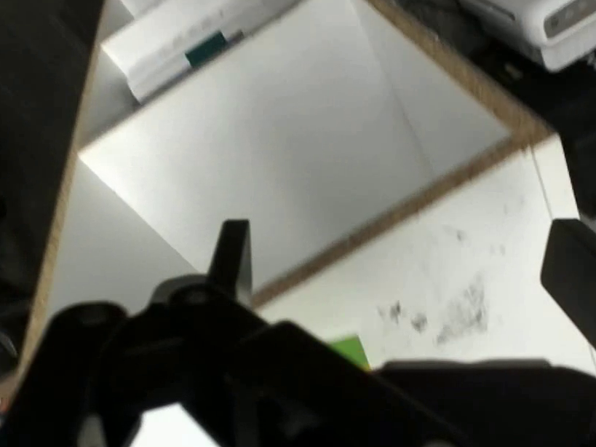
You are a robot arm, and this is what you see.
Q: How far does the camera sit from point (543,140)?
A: 22.4 cm
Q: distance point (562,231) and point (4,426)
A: 14.0 cm
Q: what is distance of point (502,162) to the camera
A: 21.9 cm
